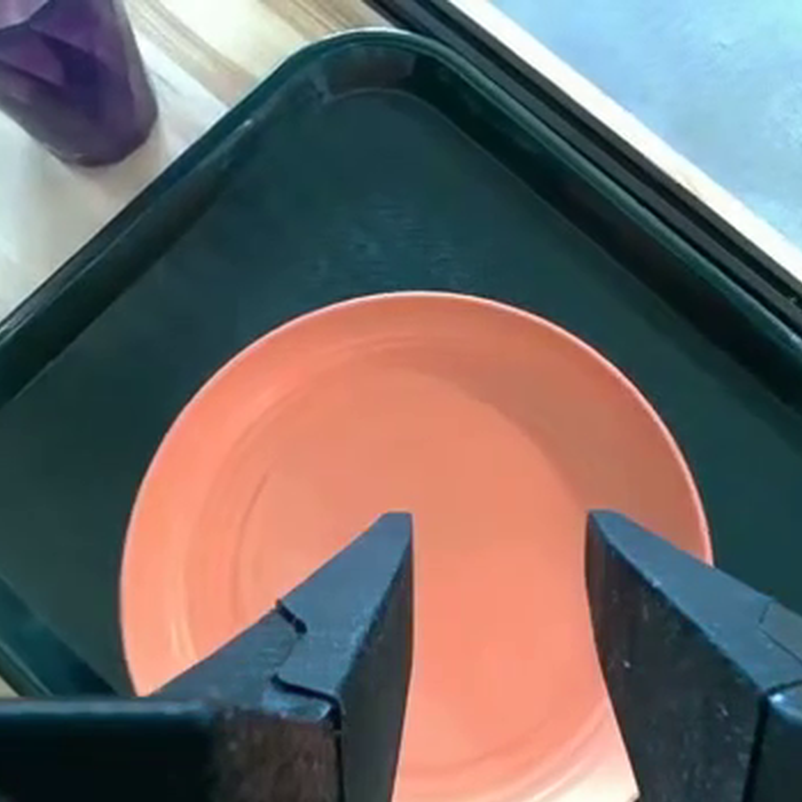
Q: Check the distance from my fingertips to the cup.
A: roughly 29.6 cm
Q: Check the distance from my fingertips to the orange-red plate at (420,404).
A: roughly 24.6 cm
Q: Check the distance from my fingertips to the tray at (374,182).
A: roughly 30.9 cm
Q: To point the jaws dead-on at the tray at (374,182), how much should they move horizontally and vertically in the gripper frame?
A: 4.4 cm to the left, 3.4 cm up
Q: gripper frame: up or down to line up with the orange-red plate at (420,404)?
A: down
